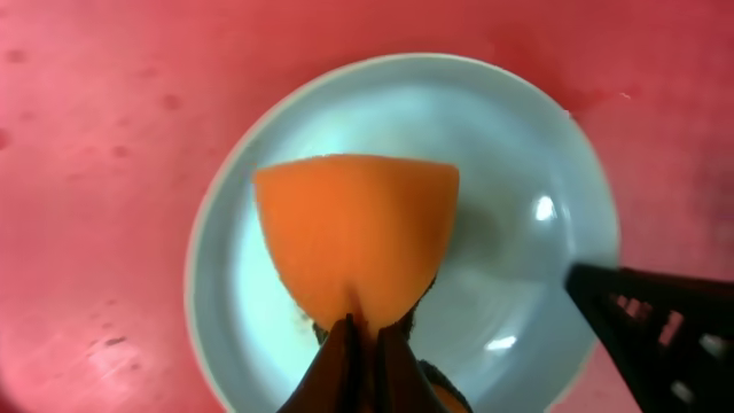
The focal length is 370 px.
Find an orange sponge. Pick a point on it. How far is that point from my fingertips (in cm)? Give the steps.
Where the fingertips would meet: at (364, 339), depth ≈ 9.5 cm
Orange sponge: at (358, 210), depth ≈ 9.4 cm
Ahead = object depth - fingertip depth = 9.4 - 9.5 = -0.1 cm
Right of the fingertips ≈ -0.1 cm
Down from the fingertips ≈ -3.3 cm
Straight-line distance = sqrt(ahead^2 + right^2 + down^2) = sqrt((-0.1)^2 + (-0.1)^2 + (-3.3)^2) = 3.3 cm
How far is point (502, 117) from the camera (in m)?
0.164
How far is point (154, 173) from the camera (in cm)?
14.8
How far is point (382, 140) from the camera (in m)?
0.161
